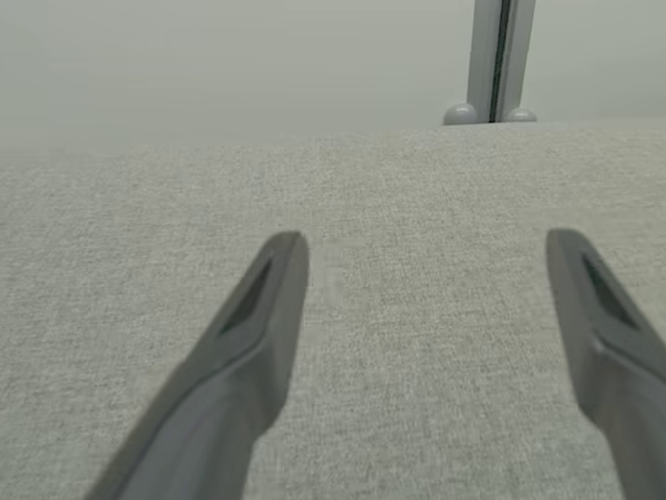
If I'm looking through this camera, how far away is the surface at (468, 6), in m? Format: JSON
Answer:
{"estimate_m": 0.610}
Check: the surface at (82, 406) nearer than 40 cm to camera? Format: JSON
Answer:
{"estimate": true}
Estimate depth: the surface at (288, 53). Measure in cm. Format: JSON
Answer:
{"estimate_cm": 63.8}
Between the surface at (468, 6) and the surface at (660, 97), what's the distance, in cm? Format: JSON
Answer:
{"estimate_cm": 26.6}
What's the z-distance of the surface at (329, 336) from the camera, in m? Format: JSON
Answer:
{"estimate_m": 0.204}
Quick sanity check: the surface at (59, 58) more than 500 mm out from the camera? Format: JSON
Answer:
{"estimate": true}
